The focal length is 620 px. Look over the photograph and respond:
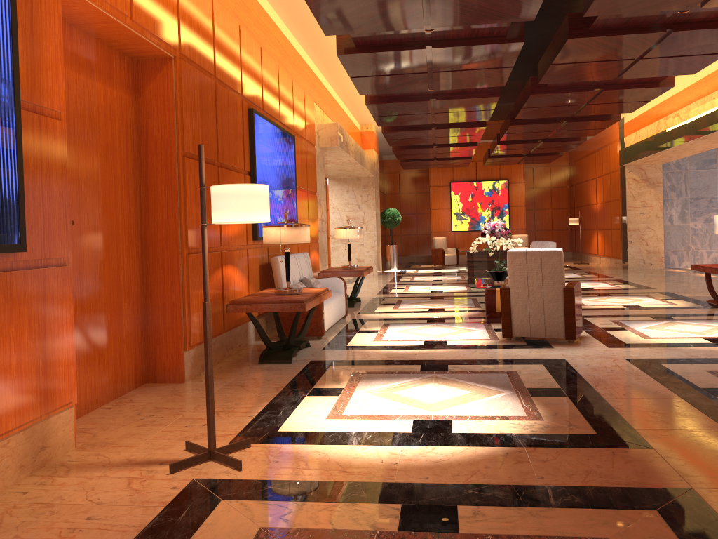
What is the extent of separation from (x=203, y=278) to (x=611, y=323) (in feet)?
18.9

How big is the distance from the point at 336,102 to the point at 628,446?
10864mm

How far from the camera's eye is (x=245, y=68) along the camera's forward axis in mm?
6766

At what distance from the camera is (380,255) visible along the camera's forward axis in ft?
59.7

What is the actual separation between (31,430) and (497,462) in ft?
7.77

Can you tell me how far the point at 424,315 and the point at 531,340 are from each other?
2.36 m

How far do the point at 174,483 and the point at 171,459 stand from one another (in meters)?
0.35

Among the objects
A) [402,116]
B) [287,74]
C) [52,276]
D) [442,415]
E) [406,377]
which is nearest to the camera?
[52,276]

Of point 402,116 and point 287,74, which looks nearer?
point 287,74

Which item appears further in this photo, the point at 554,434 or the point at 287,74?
the point at 287,74

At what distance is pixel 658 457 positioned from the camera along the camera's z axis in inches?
123

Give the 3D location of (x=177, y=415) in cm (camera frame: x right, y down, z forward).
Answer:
(-121, 113, 413)

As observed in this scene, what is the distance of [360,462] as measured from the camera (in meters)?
3.17

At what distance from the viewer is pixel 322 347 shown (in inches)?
254

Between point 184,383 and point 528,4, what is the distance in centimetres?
462

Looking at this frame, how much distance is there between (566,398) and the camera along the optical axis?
13.9 ft

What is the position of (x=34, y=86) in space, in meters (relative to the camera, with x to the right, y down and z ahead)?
(-1.67, -0.81, 3.20)

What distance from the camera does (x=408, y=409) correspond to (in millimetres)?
4092

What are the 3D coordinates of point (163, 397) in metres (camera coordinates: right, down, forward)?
(-1.45, 1.13, 4.61)

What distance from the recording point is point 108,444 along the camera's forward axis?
3579mm

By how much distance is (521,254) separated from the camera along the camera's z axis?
626 centimetres

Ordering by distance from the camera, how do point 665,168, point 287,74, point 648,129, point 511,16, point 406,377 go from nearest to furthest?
point 406,377 < point 511,16 < point 287,74 < point 648,129 < point 665,168
